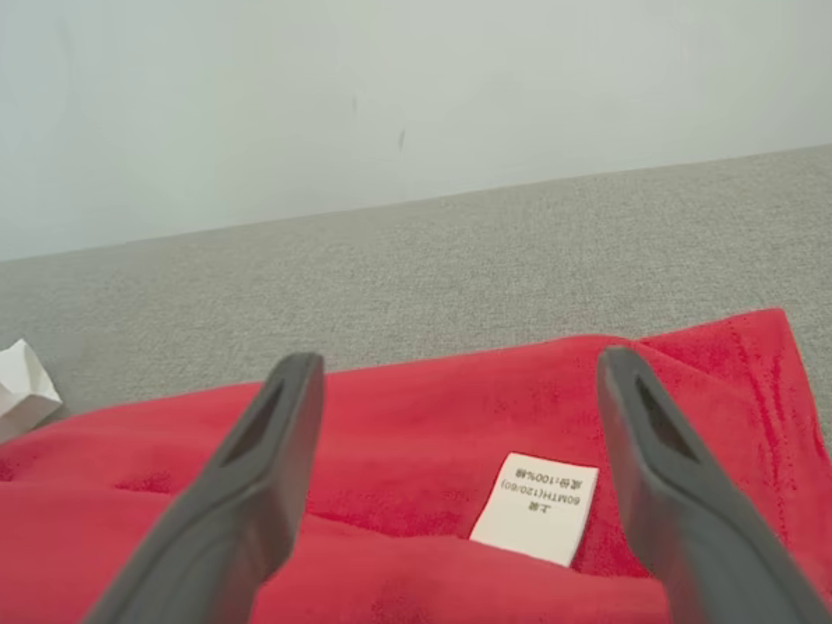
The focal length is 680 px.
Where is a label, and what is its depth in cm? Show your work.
Pixel: (540, 507)
Endpoints: (492, 492), (587, 519)
Size in pixels = sqrt((587 - 492)**2 + (519 - 492)**2) = 99 px
True size ~ 2.8 cm
Depth = focal length * true size / size in pixels = 680 * 2.8 / 99 = 19.2 cm
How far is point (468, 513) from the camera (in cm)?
19.2
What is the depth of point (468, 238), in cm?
37.2
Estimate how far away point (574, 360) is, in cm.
22.5
